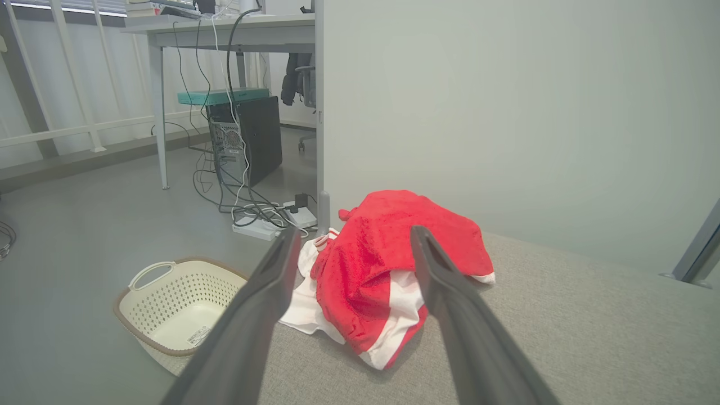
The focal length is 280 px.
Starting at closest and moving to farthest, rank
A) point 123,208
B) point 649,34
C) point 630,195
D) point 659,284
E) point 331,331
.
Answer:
point 331,331 < point 659,284 < point 649,34 < point 630,195 < point 123,208

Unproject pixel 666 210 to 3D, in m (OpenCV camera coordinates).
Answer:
(0.677, -0.016, 0.580)

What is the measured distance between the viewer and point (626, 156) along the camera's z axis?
57.8 cm

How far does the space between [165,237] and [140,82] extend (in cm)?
143.0

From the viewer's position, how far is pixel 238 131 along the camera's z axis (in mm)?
1324

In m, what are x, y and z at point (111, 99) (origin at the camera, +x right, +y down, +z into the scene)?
(-1.592, -0.753, 1.689)

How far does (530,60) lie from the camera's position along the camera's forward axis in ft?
1.93

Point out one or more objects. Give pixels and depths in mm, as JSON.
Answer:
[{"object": "desk", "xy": [253, 30], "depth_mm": 862}]

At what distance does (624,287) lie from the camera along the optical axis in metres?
0.37

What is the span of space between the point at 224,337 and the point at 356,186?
2.765ft

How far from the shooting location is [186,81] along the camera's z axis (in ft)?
6.02

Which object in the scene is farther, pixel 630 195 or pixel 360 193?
pixel 360 193

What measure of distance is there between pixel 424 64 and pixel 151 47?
3.958 ft

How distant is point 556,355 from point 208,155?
231.0 centimetres

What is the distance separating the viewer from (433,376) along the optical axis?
0.25 meters

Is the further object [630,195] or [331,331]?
[630,195]

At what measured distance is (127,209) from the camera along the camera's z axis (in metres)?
1.32

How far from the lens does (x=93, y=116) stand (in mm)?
1627
